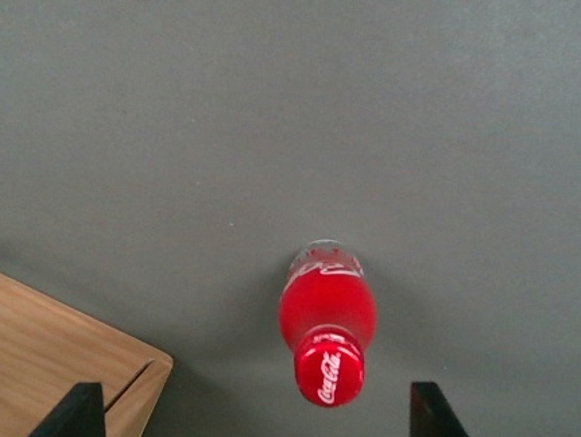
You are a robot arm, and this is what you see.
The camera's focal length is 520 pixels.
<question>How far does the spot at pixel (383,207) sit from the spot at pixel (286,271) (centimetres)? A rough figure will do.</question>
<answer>8 centimetres</answer>
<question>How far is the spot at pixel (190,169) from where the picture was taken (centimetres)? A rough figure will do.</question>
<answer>38 centimetres</answer>
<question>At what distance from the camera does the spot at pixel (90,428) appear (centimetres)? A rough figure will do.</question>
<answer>13 centimetres</answer>
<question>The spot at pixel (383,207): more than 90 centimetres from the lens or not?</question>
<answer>nope</answer>
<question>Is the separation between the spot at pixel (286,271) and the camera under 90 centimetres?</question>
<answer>yep</answer>
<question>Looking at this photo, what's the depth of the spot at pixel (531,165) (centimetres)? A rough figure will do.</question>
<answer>37 centimetres</answer>
